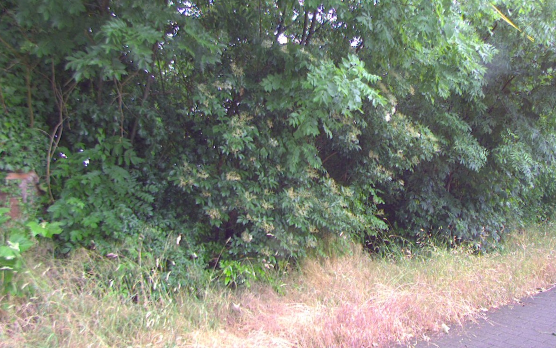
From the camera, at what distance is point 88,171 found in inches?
172

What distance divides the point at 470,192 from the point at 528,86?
253 cm

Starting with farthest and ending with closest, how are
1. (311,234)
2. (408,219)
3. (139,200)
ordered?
(408,219), (311,234), (139,200)

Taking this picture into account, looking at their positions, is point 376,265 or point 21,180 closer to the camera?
point 21,180

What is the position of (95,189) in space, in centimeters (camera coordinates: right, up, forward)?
(-166, -14, 436)

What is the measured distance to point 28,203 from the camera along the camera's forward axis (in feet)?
13.6

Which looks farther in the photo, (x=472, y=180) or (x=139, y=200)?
(x=472, y=180)

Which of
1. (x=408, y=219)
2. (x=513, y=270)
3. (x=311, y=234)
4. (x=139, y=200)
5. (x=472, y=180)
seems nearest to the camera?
(x=139, y=200)

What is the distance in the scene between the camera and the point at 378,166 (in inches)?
256

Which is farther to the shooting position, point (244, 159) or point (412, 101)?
point (412, 101)

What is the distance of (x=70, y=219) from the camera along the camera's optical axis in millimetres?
4136

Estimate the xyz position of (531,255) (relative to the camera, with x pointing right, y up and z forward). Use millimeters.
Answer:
(4417, -1371, 8015)

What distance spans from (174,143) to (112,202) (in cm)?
82

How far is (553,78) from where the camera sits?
7160 millimetres

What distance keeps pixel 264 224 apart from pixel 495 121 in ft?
15.8

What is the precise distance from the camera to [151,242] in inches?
175

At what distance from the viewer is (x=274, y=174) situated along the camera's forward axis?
5.13m

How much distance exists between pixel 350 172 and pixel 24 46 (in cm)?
402

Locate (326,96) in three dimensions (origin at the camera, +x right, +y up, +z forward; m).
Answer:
(0.38, 0.57, 3.63)

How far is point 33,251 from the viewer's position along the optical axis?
410cm

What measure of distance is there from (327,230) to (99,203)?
2693mm

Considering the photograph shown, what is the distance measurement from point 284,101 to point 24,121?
2287 millimetres

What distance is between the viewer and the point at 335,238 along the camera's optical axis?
6151mm
